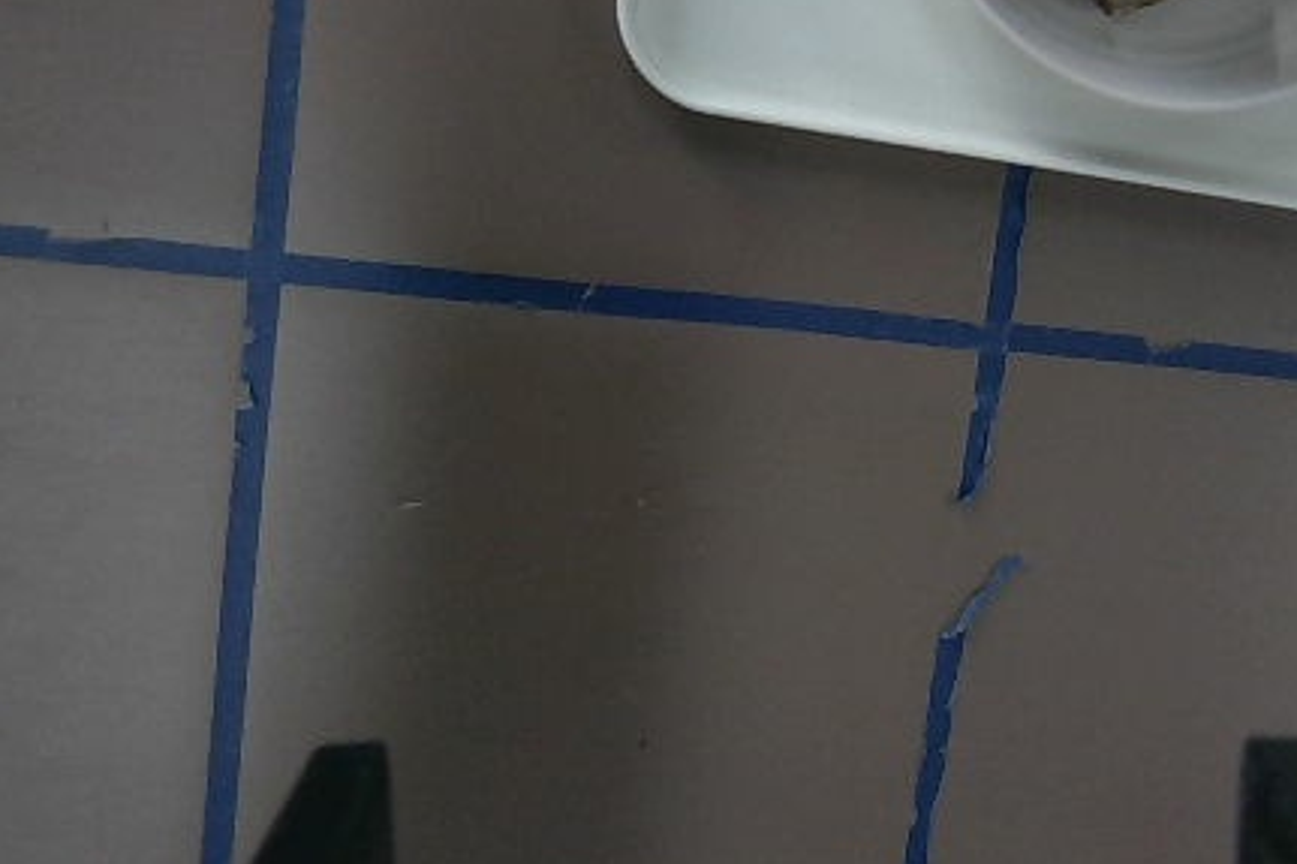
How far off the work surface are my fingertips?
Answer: 30 cm
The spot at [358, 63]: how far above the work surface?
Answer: 0 cm
